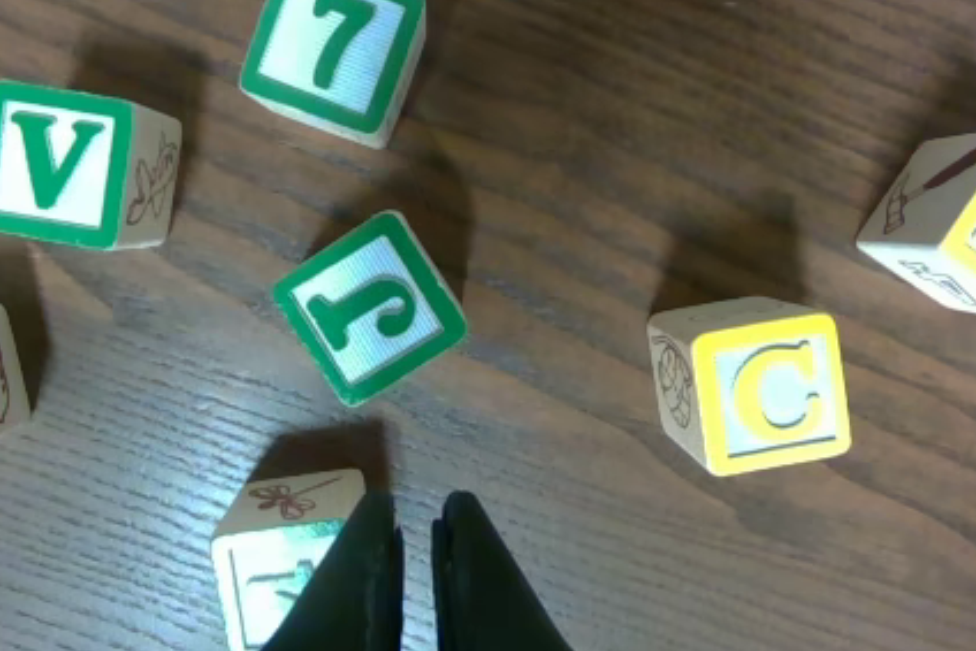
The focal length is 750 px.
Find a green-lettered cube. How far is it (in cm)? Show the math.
Location: (77, 155)
Endpoints: (66, 242), (88, 94)
Apparent size = sqrt((88 - 66)**2 + (242 - 94)**2) = 150 px
Real size ~ 3.0 cm
Depth = focal length * real size / apparent size = 750 * 3.0 / 150 = 15.0 cm
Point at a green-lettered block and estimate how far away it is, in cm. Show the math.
Location: (369, 304)
Endpoints: (331, 247), (413, 372)
Apparent size = sqrt((413 - 331)**2 + (372 - 247)**2) = 149 px
Real size ~ 3.0 cm
Depth = focal length * real size / apparent size = 750 * 3.0 / 149 = 15.1 cm
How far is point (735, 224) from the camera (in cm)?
17.8
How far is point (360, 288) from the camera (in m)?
0.150
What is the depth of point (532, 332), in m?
0.181
